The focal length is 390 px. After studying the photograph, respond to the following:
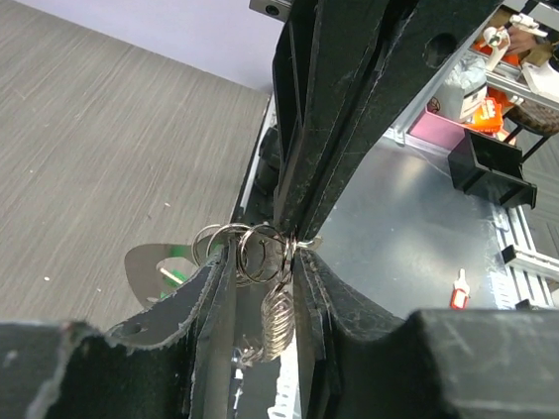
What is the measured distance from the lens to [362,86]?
4.55 inches

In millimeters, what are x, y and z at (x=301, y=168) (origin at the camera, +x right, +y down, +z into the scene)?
(7, -14, 130)

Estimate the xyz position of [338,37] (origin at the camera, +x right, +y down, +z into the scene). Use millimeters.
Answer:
(16, -47, 106)

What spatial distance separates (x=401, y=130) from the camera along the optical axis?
0.88 m

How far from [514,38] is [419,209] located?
30.77 inches

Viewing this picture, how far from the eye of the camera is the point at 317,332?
0.07 metres

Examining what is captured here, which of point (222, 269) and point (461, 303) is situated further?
point (461, 303)

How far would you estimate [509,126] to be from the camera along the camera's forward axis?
1.71 meters

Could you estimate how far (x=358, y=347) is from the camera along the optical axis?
46 millimetres

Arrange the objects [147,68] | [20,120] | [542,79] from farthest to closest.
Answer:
[542,79], [147,68], [20,120]

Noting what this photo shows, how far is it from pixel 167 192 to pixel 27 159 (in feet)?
0.66

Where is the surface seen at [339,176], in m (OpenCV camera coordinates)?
(0.020, -0.011, 0.131)

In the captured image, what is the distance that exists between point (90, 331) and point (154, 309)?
0.167ft

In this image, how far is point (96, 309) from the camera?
18.13 inches

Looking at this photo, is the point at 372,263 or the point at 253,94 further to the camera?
the point at 253,94

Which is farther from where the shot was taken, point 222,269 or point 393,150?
point 393,150

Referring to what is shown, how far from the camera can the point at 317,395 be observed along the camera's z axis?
0.08 m

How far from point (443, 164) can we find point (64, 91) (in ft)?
2.50

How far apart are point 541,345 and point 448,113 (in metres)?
0.90

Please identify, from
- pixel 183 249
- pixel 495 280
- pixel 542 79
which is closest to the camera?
pixel 183 249

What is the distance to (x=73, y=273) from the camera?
0.48m

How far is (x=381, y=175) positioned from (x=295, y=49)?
65.9 cm

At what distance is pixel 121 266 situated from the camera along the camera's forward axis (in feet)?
1.64
